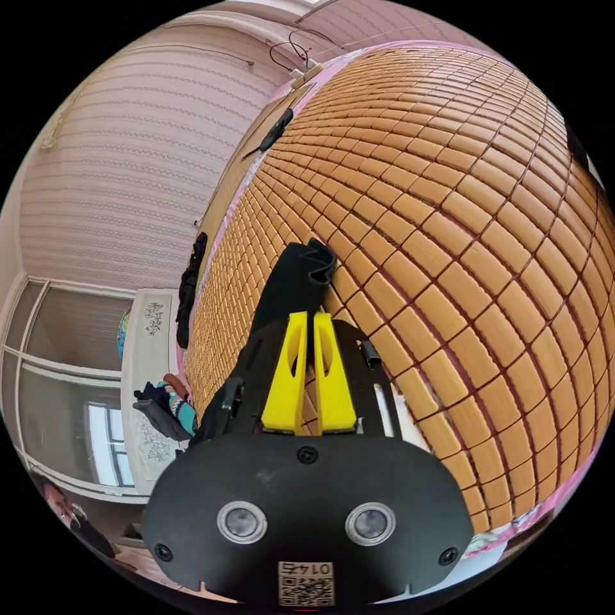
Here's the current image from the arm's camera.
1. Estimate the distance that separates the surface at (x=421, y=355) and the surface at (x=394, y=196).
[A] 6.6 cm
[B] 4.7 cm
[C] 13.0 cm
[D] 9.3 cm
C
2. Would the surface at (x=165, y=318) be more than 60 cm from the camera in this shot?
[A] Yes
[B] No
A
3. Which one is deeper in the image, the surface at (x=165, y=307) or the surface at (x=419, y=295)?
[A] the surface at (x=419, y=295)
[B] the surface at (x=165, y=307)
B
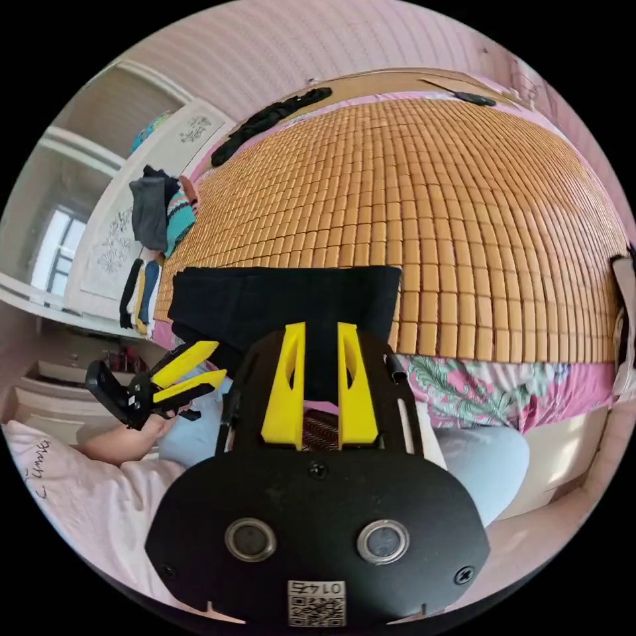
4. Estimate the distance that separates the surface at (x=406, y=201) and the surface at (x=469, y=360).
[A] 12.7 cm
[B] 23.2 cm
B
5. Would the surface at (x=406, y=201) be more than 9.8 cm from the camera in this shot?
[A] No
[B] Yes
B
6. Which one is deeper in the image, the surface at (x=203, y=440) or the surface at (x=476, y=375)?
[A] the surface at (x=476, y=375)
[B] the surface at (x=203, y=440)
B
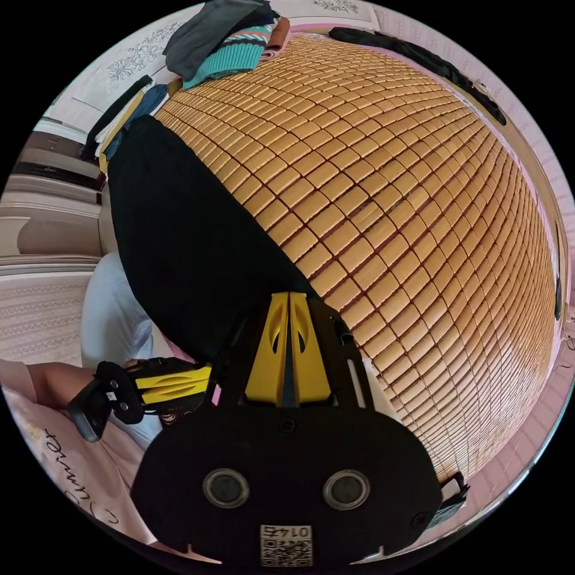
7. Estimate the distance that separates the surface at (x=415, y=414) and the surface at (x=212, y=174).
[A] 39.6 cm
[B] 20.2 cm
A
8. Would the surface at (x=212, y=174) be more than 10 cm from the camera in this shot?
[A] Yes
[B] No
A
